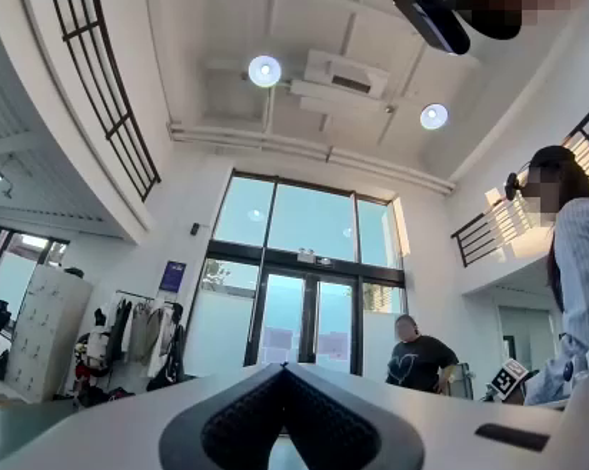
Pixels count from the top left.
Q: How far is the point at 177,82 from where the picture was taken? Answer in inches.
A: The range from the camera to the point at 177,82 is 133.4 inches.
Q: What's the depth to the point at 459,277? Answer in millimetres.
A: The range from the camera to the point at 459,277 is 4048 millimetres.
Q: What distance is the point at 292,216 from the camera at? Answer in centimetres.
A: The distance between the lens and the point at 292,216 is 428.2 centimetres.
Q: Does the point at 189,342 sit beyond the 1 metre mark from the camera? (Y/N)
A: Y
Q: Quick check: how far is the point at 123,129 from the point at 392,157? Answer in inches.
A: In the real scene, the point at 123,129 and the point at 392,157 are separated by 222.1 inches, point to point.
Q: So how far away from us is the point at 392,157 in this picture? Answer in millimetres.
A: In this image, the depth of the point at 392,157 is roughly 5261 millimetres.
